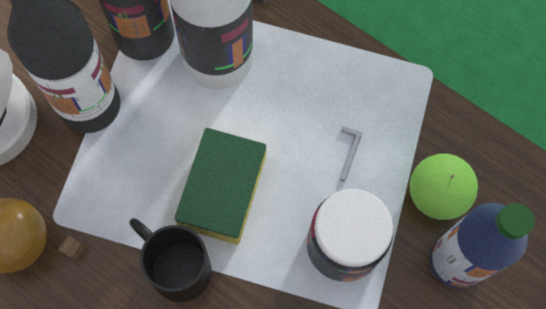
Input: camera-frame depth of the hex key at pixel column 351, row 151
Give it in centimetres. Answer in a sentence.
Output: The distance from the camera to the hex key at pixel column 351, row 151 is 85 centimetres.
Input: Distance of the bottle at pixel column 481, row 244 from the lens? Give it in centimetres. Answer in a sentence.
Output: The bottle at pixel column 481, row 244 appears at a camera distance of 66 centimetres.
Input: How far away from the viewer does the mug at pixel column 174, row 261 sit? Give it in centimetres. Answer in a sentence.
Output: The distance between the camera and the mug at pixel column 174, row 261 comes out to 80 centimetres.
